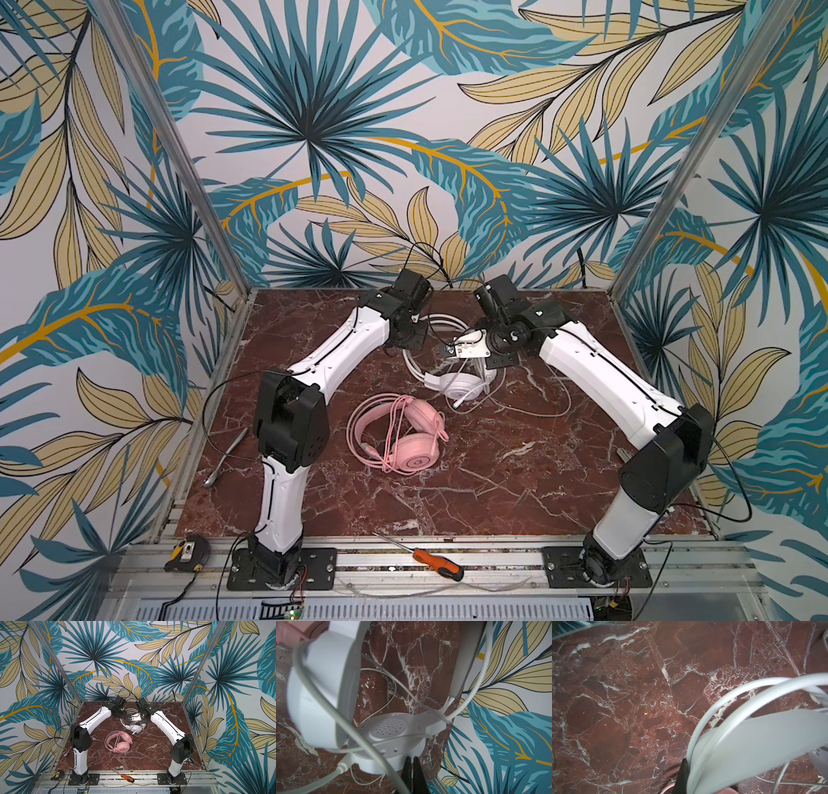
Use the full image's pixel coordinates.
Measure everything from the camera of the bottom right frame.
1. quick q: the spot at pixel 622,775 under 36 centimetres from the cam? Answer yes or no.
yes
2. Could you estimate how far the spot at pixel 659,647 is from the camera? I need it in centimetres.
24.2 centimetres
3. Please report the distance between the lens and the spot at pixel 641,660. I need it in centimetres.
24.1 centimetres
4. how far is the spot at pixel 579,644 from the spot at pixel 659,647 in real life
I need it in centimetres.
19.9 centimetres
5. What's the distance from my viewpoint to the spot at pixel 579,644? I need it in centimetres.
24.0 centimetres
